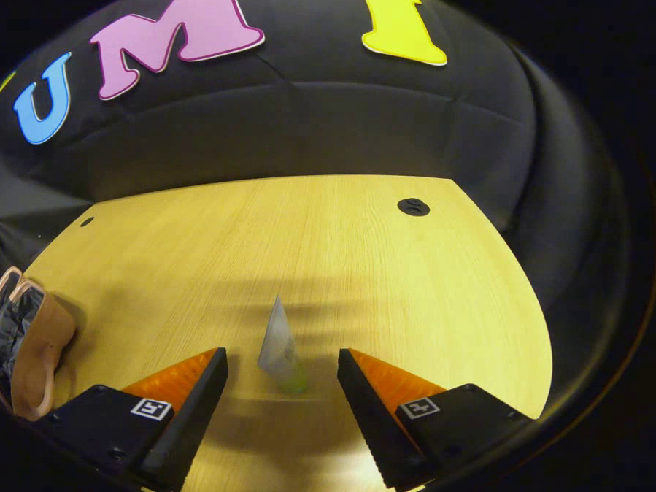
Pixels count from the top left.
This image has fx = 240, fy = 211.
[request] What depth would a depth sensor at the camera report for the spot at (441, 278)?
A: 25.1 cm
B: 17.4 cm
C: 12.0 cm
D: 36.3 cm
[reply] A
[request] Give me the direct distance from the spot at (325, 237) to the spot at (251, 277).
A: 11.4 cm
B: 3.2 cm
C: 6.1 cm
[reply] A
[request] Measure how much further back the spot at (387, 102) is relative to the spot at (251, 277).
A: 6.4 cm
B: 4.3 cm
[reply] A
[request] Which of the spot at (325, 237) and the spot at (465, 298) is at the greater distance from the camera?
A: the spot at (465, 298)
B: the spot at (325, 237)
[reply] B
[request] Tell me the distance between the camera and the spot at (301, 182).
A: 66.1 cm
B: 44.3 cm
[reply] B
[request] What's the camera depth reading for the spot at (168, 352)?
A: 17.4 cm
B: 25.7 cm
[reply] A
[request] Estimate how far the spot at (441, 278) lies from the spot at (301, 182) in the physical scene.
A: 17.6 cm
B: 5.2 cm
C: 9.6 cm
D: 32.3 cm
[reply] D
